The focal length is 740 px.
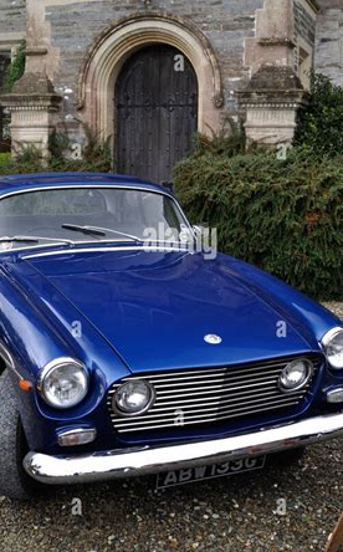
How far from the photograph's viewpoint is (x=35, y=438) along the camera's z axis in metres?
3.21

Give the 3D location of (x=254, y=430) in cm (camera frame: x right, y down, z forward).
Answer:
(39, 72, 346)

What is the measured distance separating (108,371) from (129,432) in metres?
0.29

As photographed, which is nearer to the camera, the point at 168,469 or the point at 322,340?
the point at 168,469

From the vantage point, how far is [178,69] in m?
11.1

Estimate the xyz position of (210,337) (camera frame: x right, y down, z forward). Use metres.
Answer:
(0.18, 0.29, 3.47)

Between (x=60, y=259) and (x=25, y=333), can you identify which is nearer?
(x=25, y=333)

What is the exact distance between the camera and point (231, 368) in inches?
133

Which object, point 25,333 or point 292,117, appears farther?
point 292,117

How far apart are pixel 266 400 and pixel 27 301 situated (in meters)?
1.27

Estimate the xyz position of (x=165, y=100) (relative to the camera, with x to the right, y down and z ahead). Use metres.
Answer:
(-0.09, -2.70, 11.33)

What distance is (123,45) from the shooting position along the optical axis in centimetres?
1117

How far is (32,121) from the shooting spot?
11321 millimetres

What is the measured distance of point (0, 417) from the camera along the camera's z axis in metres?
3.51

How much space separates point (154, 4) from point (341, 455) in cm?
827

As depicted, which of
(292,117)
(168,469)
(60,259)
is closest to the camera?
(168,469)

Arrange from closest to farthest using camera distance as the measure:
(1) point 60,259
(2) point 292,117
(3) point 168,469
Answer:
(3) point 168,469 → (1) point 60,259 → (2) point 292,117

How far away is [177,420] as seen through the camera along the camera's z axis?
3286 mm

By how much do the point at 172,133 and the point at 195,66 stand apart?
43.7 inches

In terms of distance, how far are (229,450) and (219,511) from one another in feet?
1.73

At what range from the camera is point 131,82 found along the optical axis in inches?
451

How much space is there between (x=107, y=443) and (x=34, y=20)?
32.1 feet

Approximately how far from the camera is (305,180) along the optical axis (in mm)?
8431
